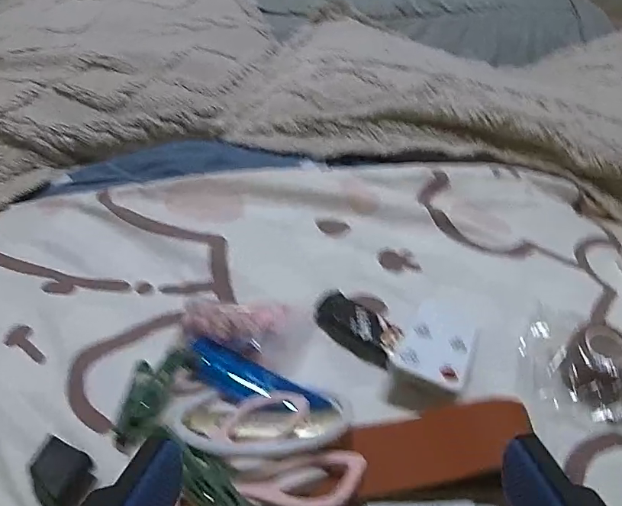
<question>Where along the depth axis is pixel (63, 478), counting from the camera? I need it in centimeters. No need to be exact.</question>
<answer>around 16 centimeters</answer>
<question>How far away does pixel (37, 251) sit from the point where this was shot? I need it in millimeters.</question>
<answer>around 314 millimeters</answer>
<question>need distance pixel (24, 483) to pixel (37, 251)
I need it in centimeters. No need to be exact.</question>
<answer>around 19 centimeters</answer>
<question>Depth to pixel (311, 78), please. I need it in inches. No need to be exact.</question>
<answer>around 20 inches</answer>
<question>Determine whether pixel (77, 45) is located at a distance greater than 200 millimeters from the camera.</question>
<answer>yes</answer>
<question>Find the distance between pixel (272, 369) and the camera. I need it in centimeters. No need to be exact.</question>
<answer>around 24 centimeters</answer>
